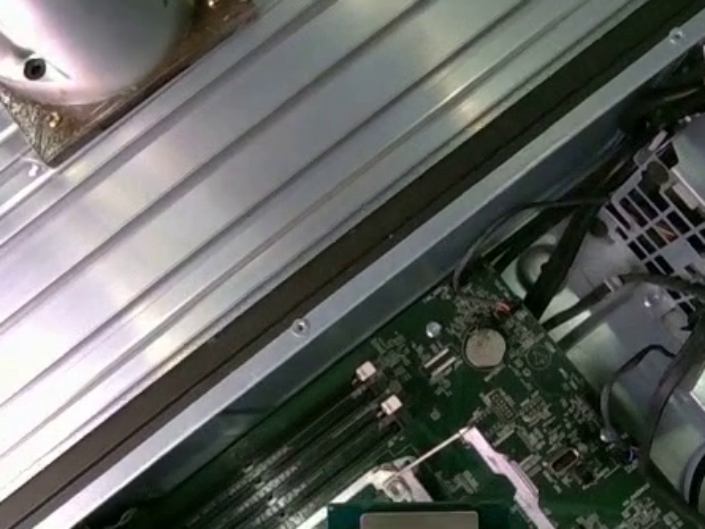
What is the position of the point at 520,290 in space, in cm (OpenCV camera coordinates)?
(9.1, 1.4, 33.8)

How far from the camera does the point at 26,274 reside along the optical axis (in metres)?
0.381

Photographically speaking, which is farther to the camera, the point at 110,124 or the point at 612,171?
the point at 110,124

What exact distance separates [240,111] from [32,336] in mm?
182

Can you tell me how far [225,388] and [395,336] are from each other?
158 mm

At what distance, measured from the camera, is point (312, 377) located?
12.60 inches

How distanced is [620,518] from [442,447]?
9.3 cm

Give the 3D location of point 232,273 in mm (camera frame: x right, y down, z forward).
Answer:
(-70, 6, 370)

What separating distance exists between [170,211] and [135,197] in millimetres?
24

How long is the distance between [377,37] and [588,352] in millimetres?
221

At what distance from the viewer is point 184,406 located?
6.94 inches

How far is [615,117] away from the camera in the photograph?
0.278 meters

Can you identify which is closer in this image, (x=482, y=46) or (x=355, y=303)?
(x=355, y=303)

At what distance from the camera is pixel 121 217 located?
1.252 feet

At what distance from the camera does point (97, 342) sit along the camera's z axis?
369 mm

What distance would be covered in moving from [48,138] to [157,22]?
96 millimetres

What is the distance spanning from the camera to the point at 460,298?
1.060 feet

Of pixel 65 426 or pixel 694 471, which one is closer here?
pixel 694 471

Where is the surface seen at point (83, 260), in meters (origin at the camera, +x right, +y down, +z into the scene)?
(-0.160, -0.002, 0.379)

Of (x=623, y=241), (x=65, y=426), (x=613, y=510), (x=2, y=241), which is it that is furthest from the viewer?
(x=2, y=241)

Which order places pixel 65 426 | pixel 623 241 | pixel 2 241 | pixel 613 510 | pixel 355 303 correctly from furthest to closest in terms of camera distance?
pixel 2 241 → pixel 65 426 → pixel 623 241 → pixel 613 510 → pixel 355 303

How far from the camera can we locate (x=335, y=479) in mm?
309

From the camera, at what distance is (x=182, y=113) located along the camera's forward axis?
1.277 ft
